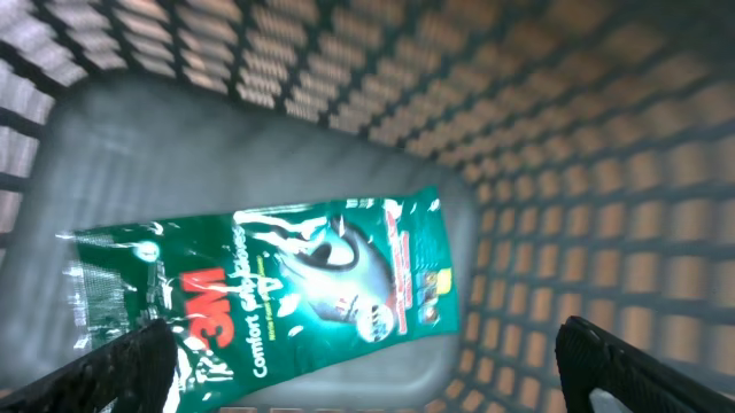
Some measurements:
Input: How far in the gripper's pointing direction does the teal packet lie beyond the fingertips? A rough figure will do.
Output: 16cm
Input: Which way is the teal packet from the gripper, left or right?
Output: left
